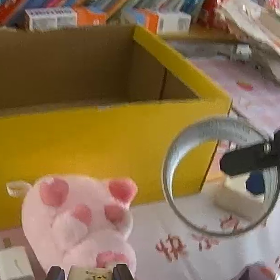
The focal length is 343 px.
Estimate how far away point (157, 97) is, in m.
0.407
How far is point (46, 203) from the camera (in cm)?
23.7
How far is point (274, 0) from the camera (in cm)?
67.6
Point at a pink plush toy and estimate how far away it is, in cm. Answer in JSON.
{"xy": [80, 223], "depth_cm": 23.2}
